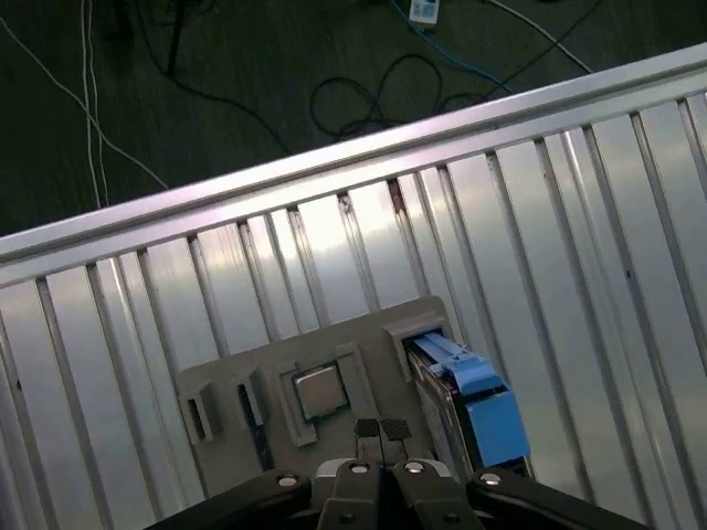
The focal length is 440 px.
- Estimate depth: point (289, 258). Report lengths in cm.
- 33.6 cm
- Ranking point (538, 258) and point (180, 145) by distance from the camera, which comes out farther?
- point (180, 145)
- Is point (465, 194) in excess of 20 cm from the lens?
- yes
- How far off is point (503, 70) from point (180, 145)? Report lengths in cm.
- 90.5 cm
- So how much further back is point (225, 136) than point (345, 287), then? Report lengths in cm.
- 84.1 cm
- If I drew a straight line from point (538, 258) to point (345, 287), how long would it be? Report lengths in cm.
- 15.2 cm
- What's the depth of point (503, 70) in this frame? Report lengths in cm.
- 119.9 cm
